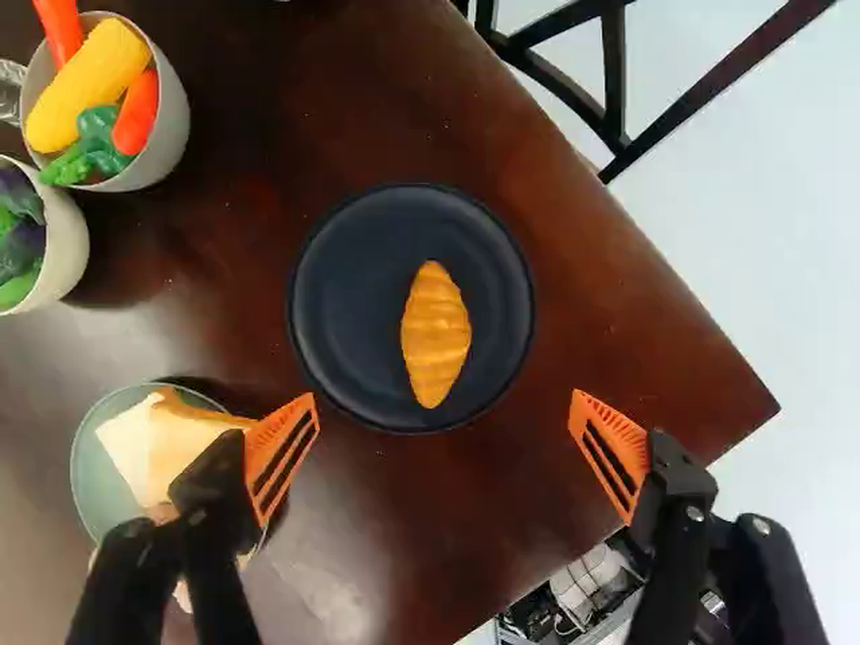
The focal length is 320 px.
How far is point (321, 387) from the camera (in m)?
0.345
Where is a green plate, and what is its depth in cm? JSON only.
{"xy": [102, 496], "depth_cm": 37.9}
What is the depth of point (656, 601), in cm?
8.2
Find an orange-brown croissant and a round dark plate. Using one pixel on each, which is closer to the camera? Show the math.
Orange-brown croissant: pixel (434, 325), depth ≈ 29.9 cm
Round dark plate: pixel (359, 261), depth ≈ 34.2 cm
Compare the depths: 29.9 < 34.2
Closer to the camera: orange-brown croissant
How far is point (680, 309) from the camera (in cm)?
32.9
